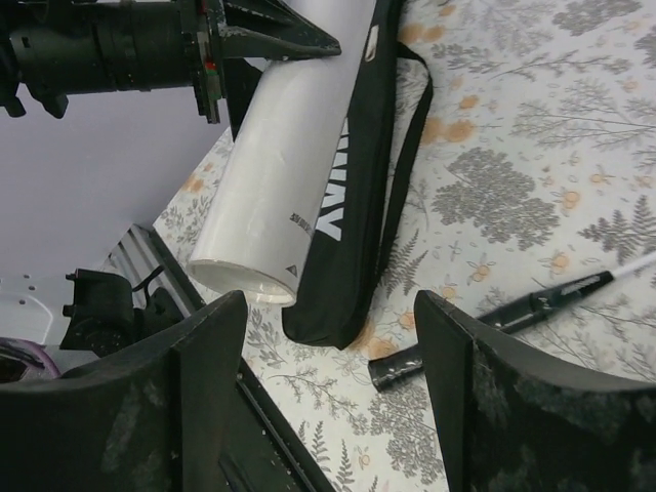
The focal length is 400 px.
- The surface at x=30, y=157 and the surface at x=338, y=306: distance? (in millimeters) Leave out the unit.
= 549
- Depth reading at the surface at x=332, y=78? (in millimeters) Leave out the unit.
= 270
- How far back from the lens is the surface at x=30, y=157? (in millimeters) Leave out the unit.
= 608
- Guess how far the surface at x=338, y=306 is from the lens. (in millimeters) Leave out the unit.
= 404
- Estimate the distance between the camera and the surface at x=402, y=200. (in millimeters) Leave out the unit.
= 432
- Taking the surface at x=352, y=396 as the reference, how far behind it is the surface at x=90, y=248 in depth? (in millimeters) Leave out the unit.
= 354
- How far away from the viewer does the surface at x=338, y=186 sit? (in millimeters) Leave out the unit.
= 490
